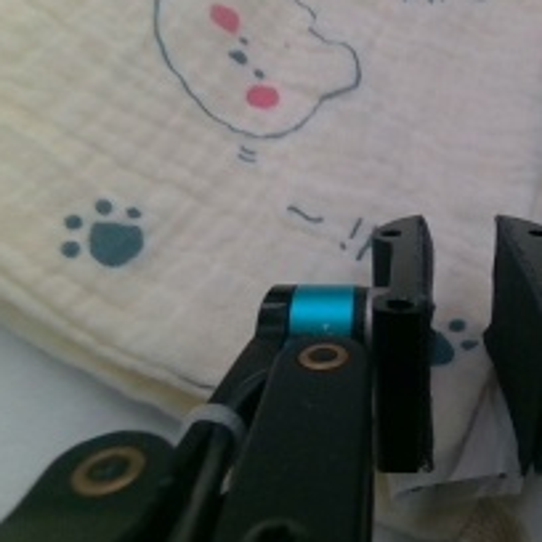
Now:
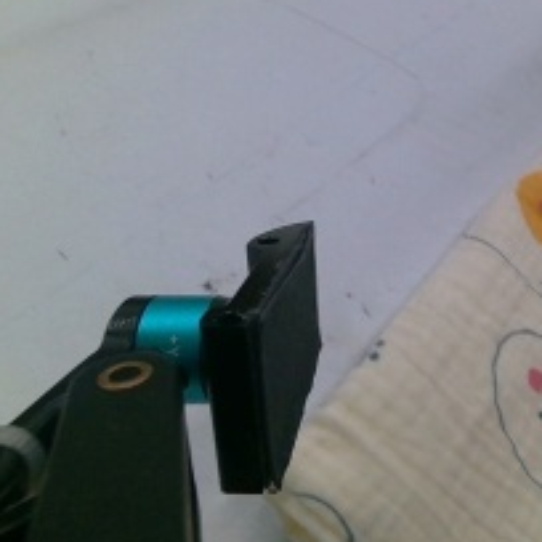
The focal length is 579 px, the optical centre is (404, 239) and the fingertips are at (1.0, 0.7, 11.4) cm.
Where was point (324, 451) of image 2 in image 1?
out of view
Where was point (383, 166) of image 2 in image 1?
out of view
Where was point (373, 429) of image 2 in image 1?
out of view
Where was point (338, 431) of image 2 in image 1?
out of view
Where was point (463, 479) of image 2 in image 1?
[102, 120]
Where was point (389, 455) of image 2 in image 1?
out of view
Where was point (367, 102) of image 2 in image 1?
out of view
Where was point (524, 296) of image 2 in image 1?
out of view
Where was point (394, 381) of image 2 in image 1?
out of view
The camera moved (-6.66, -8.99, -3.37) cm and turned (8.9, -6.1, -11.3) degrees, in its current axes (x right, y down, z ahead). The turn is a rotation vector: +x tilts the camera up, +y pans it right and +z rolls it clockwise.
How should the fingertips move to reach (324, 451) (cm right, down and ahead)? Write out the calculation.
Same point in image 1: out of view, so can't triangulate
Estimated depth ≈ 16.0 cm
Right of the camera = (x - centre x) · depth / focal length = (324 - 404) · 16.0 / 579 = -2.2 cm
Down from the camera = (y - centre y) · depth / focal length = (451 - 239) · 16.0 / 579 = 5.9 cm
Offset = (right, down, depth) - fingertips = (-2.2, 5.9, 16.0) - (1.0, 0.7, 11.4) = (-3.2, 5.2, 4.6) cm
Between the fingers? no
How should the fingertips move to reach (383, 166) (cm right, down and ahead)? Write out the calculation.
Same point in image 1: out of view, so can't triangulate
Estimated depth ≈ 27.0 cm
Right of the camera = (x - centre x) · depth / focal length = (383 - 404) · 27.0 / 579 = -1.0 cm
Down from the camera = (y - centre y) · depth / focal length = (166 - 239) · 27.0 / 579 = -3.4 cm
Offset = (right, down, depth) - fingertips = (-1.0, -3.4, 27.0) - (1.0, 0.7, 11.4) = (-2.0, -4.1, 15.6) cm
Between the fingers? no
